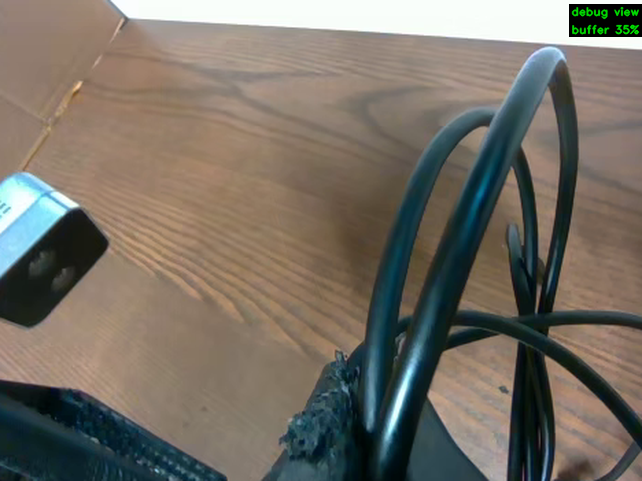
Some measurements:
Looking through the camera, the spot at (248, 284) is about 44.3 centimetres away.
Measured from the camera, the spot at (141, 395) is 44.8 centimetres away.
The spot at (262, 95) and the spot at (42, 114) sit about 39.7 centimetres from each other.
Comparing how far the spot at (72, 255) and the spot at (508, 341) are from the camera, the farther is the spot at (508, 341).
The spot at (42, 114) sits 71.3 centimetres from the camera.
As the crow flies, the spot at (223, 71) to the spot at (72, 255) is 48.7 centimetres.
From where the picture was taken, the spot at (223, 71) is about 59.4 centimetres away.
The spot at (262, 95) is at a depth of 54.2 centimetres.
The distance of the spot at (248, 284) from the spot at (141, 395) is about 15.0 centimetres.
